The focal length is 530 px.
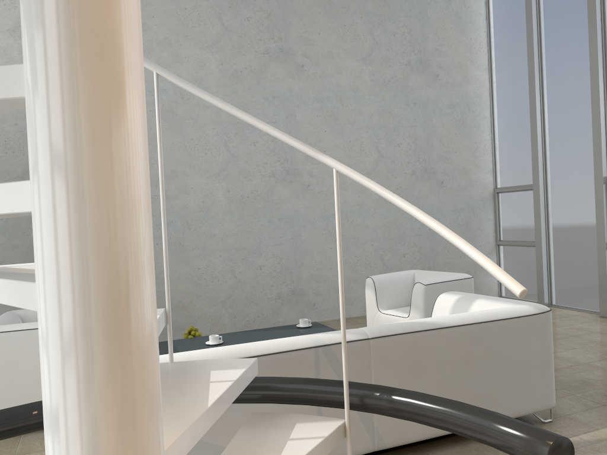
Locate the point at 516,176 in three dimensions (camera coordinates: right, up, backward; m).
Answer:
(2.99, 0.71, -7.39)

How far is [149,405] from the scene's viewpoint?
3.00 feet

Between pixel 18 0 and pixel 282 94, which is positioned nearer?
pixel 18 0

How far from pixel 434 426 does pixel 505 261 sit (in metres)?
6.48

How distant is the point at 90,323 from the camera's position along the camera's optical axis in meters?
0.85

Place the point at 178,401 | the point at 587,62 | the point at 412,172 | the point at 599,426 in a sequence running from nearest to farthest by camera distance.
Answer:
the point at 178,401, the point at 599,426, the point at 587,62, the point at 412,172

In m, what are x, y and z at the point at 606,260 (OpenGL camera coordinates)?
(3.48, -0.38, -6.04)

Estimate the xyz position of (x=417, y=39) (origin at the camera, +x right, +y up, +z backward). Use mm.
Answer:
(1573, 2586, -7245)

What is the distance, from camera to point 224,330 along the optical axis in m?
6.20

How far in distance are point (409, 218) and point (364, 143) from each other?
1202 millimetres

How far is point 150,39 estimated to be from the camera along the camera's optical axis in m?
5.89

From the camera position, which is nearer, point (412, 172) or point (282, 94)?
point (282, 94)

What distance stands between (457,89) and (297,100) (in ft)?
8.16

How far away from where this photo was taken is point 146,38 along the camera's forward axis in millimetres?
5873

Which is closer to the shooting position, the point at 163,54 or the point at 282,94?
the point at 163,54

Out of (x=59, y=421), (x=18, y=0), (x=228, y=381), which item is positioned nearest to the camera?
(x=59, y=421)

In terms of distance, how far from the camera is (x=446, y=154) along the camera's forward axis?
7.42 metres

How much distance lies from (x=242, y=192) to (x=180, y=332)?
5.84 ft

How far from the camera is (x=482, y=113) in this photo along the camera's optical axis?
25.2 feet

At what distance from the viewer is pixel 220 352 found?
243 centimetres

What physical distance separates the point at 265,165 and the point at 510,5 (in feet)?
13.7

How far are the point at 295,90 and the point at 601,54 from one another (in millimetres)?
3572

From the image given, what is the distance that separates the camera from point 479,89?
7.65 m
